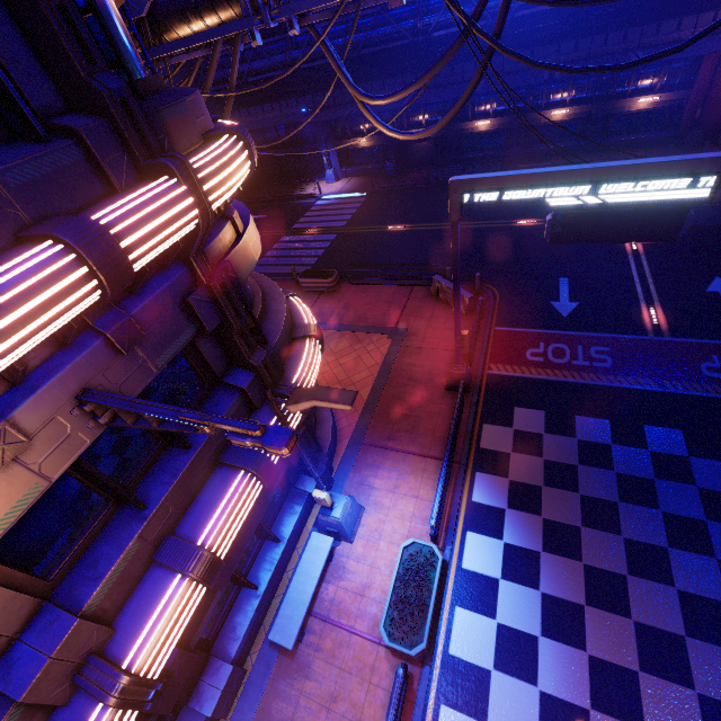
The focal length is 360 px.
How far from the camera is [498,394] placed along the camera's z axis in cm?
1291

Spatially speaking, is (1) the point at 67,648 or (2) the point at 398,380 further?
(2) the point at 398,380

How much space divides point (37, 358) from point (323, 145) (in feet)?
109

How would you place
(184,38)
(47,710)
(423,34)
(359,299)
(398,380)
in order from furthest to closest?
(423,34), (359,299), (398,380), (184,38), (47,710)

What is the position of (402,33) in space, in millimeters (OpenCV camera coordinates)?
(2814, -21802, 24016)

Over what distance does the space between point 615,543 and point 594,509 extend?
0.87 meters

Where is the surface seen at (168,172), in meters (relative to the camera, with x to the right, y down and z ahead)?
(-2.55, -2.49, 4.79)

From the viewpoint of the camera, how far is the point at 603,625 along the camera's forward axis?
7.95 m

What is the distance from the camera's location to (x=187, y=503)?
6.52m

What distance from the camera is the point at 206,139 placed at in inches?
249

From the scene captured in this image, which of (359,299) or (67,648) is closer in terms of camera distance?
(67,648)

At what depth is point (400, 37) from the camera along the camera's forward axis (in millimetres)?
26984

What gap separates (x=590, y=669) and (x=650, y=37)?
104 ft

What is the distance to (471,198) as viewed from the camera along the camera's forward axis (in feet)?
28.3

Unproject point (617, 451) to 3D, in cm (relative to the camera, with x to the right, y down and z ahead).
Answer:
(758, 267, 1062)

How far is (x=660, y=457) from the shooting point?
1023 cm

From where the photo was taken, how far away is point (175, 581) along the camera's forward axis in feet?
18.5

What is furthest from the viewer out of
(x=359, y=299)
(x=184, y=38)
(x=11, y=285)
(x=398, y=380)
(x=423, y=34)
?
(x=423, y=34)

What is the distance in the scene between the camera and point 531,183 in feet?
26.0

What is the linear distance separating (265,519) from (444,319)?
35.7 feet

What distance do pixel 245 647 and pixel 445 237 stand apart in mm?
21192

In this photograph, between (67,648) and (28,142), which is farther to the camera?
(67,648)

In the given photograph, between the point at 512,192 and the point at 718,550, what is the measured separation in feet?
31.8
